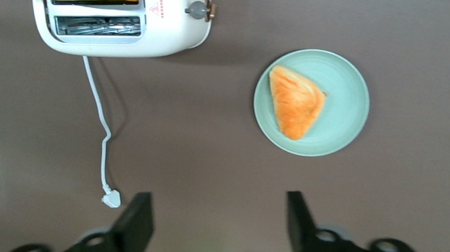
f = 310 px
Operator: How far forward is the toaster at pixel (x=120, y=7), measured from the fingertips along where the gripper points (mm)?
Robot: 286 millimeters
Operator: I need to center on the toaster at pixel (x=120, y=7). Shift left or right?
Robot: left
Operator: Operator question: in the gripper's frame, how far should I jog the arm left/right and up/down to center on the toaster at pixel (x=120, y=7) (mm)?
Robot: left 156 millimeters and up 129 millimeters
